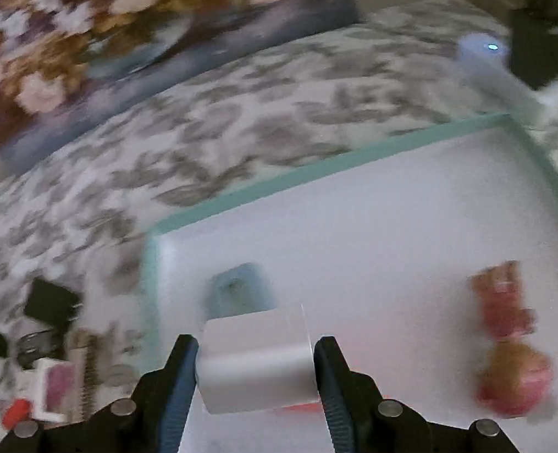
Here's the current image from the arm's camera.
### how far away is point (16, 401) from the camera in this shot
19.8 cm.

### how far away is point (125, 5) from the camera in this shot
31.4 cm.

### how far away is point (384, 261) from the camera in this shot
20.3 cm.

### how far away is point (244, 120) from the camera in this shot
31.7 cm.

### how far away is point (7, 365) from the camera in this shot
24.7 cm.

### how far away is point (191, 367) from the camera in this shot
10.1 cm.

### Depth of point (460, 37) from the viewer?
31.1 cm.

